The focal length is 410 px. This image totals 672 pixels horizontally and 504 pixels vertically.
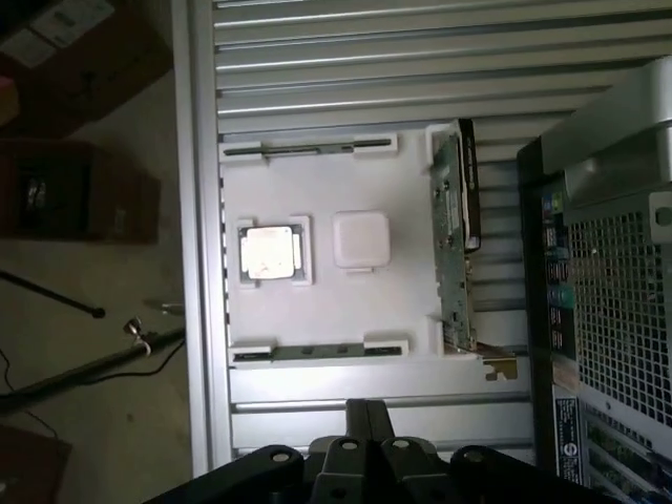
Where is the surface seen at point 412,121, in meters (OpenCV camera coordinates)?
(0.067, -0.118, 0.358)

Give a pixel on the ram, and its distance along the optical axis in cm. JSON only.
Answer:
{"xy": [311, 352], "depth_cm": 33.7}

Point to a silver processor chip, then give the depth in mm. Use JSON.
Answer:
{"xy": [269, 254], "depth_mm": 342}

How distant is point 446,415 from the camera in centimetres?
34.8

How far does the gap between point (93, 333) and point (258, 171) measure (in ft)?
3.829

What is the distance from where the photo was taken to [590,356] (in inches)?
10.87

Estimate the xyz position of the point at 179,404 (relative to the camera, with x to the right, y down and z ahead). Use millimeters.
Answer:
(-470, 446, 1238)

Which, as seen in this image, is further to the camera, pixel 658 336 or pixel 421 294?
pixel 421 294

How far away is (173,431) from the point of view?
1.239 metres

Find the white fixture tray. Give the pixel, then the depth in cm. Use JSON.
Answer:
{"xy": [400, 303], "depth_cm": 34.6}

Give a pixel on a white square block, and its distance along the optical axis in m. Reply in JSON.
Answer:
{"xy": [362, 238], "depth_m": 0.206}

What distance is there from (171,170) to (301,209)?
1033mm

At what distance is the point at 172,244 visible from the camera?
1240 millimetres

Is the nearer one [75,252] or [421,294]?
[421,294]

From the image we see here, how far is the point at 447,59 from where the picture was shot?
356 mm

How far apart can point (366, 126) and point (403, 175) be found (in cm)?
5.6

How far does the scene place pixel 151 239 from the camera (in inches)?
48.02

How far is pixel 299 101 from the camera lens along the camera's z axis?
0.365 m

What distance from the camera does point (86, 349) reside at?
126.0 cm

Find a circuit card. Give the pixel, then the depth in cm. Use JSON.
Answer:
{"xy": [457, 221], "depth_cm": 27.7}

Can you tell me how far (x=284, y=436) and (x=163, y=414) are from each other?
1.054 metres

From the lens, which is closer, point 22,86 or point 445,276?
point 445,276
